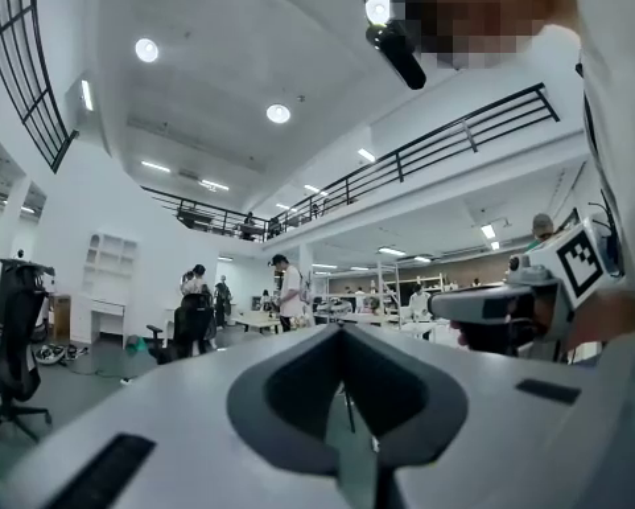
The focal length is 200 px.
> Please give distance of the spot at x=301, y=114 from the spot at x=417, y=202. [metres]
roughly 4.242 metres
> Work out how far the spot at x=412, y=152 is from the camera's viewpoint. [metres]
roughly 2.988 metres
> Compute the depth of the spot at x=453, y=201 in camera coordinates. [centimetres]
roughly 244.2 centimetres
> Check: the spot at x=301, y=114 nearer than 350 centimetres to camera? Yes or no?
no
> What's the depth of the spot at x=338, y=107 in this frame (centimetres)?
roughly 430.4 centimetres
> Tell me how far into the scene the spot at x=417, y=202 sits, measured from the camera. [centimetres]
roughly 271.3 centimetres
